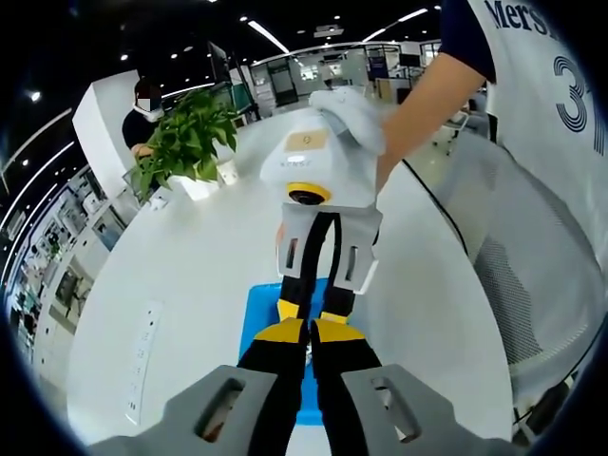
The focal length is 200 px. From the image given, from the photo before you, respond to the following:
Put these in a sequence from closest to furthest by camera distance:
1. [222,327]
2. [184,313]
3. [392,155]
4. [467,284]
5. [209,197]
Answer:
1. [392,155]
2. [467,284]
3. [222,327]
4. [184,313]
5. [209,197]

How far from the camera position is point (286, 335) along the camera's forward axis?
3.40 inches

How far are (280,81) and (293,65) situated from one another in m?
0.63

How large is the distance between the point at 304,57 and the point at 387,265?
6.20 metres

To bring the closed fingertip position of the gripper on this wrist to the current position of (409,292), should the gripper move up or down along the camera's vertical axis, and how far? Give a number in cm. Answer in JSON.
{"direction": "down", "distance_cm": 2.7}

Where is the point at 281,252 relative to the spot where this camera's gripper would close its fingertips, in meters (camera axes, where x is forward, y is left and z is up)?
(0.060, 0.026, 0.039)

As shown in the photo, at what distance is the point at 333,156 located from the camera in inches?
3.95

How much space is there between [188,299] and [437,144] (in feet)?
10.04

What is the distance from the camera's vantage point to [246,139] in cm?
108.8

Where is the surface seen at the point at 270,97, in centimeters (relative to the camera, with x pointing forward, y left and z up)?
(496.5, 111.2, 394.0)

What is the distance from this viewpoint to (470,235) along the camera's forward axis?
264mm

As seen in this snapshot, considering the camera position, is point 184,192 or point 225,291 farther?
point 184,192

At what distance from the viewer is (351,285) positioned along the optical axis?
0.479 feet

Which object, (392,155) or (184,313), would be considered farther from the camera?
(184,313)

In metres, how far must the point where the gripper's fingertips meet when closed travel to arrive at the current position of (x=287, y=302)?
0.05

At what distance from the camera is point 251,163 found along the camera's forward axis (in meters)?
0.72

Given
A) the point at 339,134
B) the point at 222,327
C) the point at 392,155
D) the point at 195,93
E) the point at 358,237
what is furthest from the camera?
the point at 195,93

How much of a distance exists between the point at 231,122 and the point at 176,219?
35.7 cm

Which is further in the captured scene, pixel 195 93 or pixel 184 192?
pixel 184 192

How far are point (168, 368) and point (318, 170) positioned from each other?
0.37 meters

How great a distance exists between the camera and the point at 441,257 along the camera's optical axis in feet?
0.86

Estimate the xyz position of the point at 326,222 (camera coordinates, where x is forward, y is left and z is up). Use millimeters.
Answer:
(176, -16, 6)

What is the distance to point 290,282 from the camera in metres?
0.17

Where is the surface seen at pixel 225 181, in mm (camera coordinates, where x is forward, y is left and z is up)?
(628, 278, 162)

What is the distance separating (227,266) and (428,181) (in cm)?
199.1

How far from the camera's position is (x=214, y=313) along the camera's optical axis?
28.4cm

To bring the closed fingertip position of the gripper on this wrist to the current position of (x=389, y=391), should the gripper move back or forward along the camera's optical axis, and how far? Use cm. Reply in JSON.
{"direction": "back", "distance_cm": 7.1}
